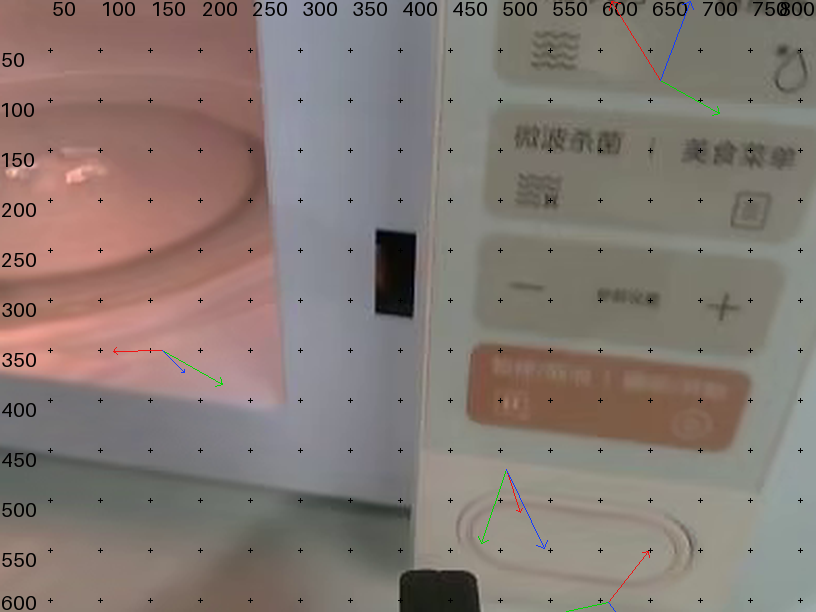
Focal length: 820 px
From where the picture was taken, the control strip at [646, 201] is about 153 millimetres away.
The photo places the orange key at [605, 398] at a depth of 179 millimetres.
